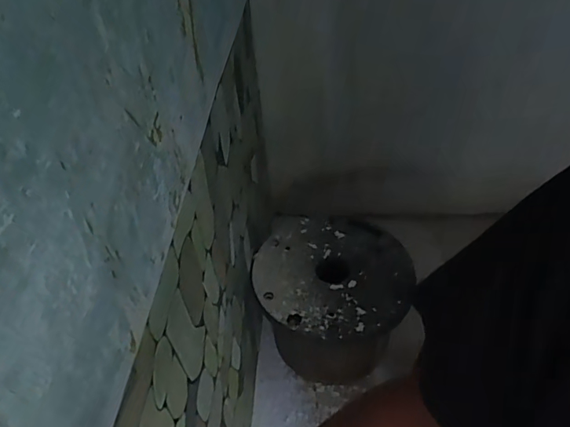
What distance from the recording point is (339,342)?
1.324 meters

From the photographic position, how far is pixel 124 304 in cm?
56.6

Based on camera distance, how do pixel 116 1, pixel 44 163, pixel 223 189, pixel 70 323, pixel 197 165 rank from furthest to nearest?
pixel 223 189
pixel 197 165
pixel 116 1
pixel 70 323
pixel 44 163

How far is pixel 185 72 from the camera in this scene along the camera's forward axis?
2.556 ft

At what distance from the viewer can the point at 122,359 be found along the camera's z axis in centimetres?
56.0

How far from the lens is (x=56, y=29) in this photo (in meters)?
0.403

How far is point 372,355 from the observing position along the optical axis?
138.0cm

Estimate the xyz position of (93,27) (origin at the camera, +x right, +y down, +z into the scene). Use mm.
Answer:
(-187, -182, 472)

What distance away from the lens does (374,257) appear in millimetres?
1518

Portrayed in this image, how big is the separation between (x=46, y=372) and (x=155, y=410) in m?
0.303

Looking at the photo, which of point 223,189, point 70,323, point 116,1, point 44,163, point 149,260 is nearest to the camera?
point 44,163

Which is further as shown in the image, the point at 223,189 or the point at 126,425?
the point at 223,189

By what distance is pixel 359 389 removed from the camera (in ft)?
5.177

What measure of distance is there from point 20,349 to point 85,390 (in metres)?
0.120

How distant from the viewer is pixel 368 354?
1.364 metres

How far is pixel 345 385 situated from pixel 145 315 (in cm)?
109.0

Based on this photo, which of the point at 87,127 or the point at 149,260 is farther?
the point at 149,260

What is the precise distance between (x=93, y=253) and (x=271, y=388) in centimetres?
119.8

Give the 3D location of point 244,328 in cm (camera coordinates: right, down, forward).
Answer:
(-10.9, 31.0, 129.6)

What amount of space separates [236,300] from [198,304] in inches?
13.96

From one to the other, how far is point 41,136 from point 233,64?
0.878 m

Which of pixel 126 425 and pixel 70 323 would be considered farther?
pixel 126 425

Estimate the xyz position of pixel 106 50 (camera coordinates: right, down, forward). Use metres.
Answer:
(-0.185, -0.169, 0.499)
